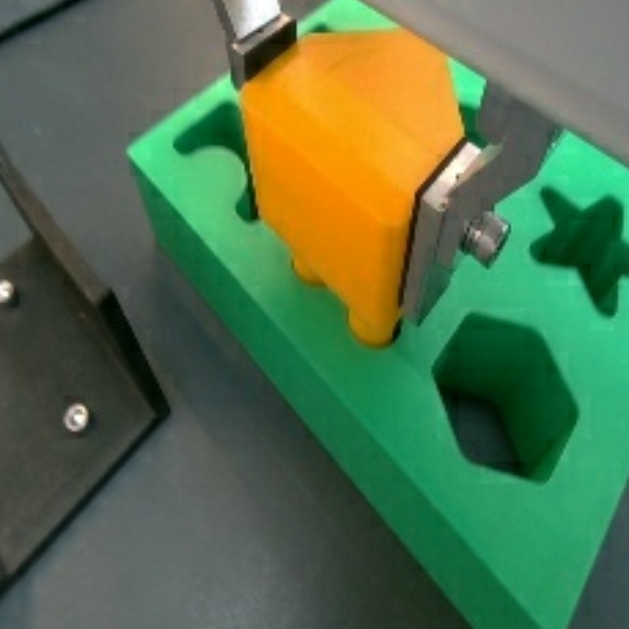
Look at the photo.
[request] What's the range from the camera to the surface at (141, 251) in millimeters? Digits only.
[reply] 246
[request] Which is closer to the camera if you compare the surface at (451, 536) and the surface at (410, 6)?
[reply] surface at (410, 6)
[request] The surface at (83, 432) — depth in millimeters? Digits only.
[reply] 193
